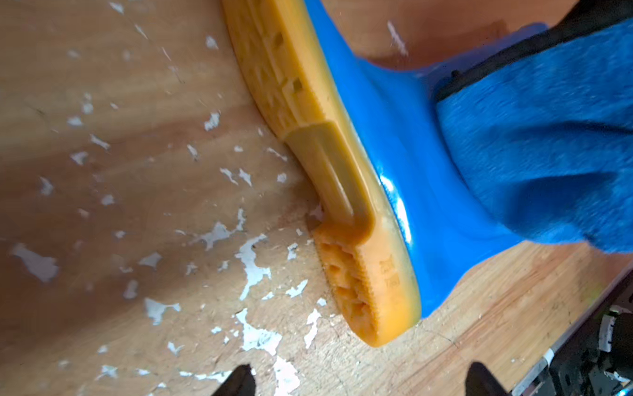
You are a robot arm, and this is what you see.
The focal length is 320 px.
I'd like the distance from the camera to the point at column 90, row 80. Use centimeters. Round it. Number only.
18
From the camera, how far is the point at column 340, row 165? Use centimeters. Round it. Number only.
15
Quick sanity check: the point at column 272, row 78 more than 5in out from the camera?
yes
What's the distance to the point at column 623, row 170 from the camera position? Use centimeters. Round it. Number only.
14
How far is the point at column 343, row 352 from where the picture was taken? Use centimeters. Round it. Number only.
21
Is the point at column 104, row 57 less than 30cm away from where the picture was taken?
yes
